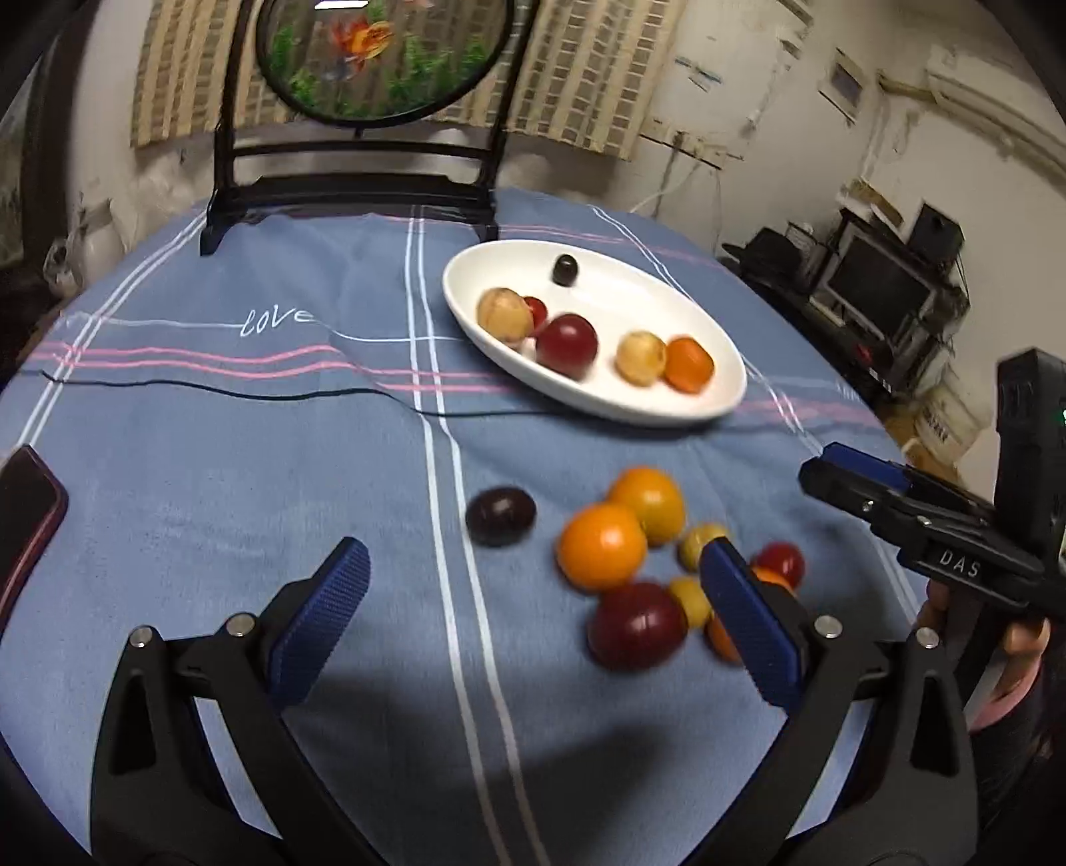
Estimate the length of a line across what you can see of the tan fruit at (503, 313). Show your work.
Physical size ≈ 4.1 cm
Endpoints: (480, 298), (532, 334)
Apparent size = √((532 - 480)² + (334 - 298)²) = 63 px
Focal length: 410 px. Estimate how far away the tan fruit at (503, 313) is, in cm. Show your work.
Depth = focal length · physical size / apparent size = 410 · 4.1 / 63 = 26.7 cm
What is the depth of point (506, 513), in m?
0.170
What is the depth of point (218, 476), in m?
0.159
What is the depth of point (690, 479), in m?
0.237
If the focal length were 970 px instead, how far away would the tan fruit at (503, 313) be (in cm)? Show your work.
Depth = focal length · physical size / apparent size = 970 · 4.1 / 63 = 63.1 cm
